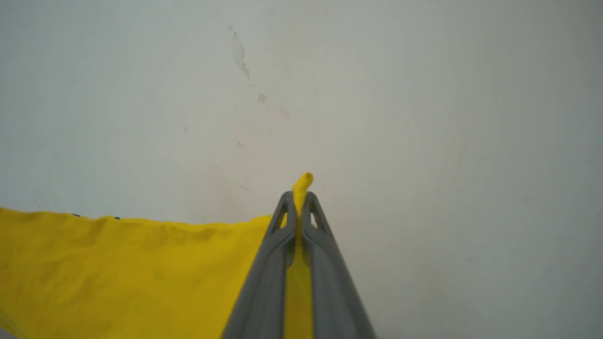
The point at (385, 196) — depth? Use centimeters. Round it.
42
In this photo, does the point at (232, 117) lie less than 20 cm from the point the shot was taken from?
nope
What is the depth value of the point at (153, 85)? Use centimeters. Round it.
47
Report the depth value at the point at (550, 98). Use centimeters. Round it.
27
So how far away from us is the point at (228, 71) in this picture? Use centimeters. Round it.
42
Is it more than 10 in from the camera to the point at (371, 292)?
yep
